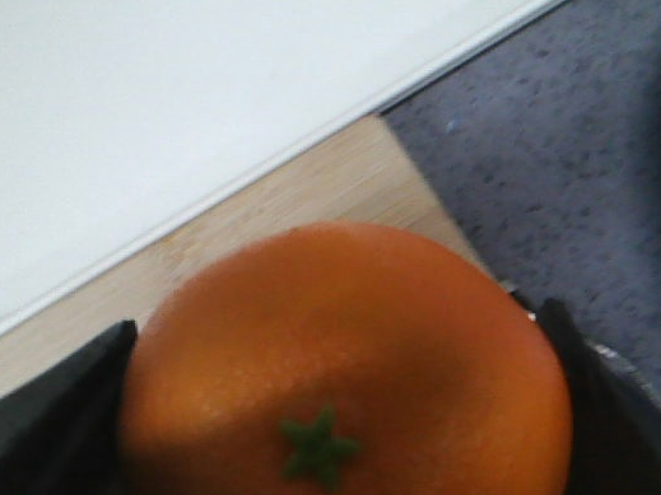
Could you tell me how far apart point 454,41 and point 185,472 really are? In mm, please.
I get 150mm.

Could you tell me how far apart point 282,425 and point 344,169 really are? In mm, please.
I get 103mm.

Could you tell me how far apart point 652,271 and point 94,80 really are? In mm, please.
I get 177mm.

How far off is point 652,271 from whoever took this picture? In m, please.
About 0.171m from the camera.

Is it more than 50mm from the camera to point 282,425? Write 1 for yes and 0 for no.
1

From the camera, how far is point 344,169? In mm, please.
Its depth is about 171mm.

